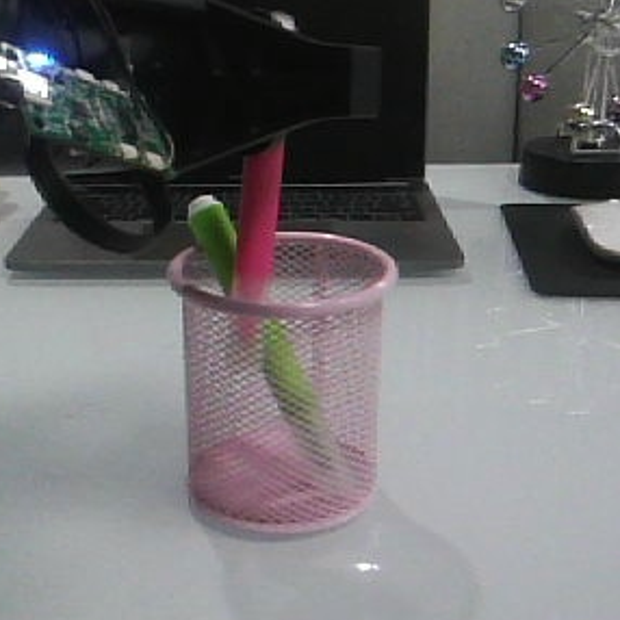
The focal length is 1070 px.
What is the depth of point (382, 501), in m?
0.44
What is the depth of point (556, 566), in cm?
40.6
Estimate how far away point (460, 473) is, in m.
0.47
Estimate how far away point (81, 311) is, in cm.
65.6
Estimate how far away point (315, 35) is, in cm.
86.0
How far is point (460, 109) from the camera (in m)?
1.12
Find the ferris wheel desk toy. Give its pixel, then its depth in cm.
(590, 155), 87.8 cm
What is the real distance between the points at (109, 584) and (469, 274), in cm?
38.7
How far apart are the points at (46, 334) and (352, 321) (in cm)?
28.3
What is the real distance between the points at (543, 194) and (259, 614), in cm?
58.8
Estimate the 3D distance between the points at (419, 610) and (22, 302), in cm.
37.8
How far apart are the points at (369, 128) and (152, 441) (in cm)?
45.8
